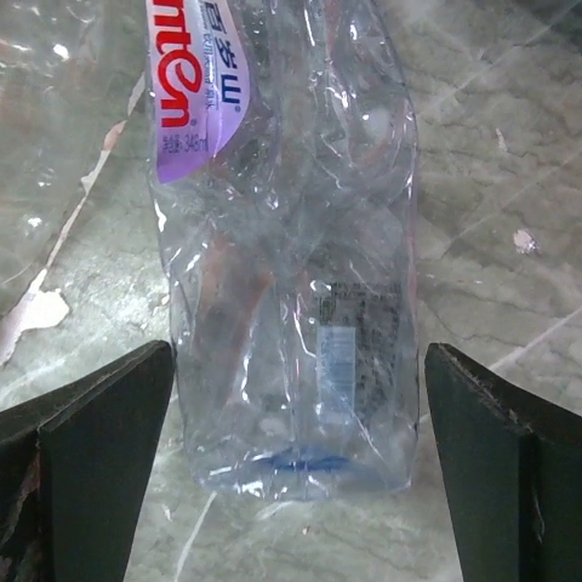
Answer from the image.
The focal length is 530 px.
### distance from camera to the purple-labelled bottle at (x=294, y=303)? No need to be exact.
15 cm

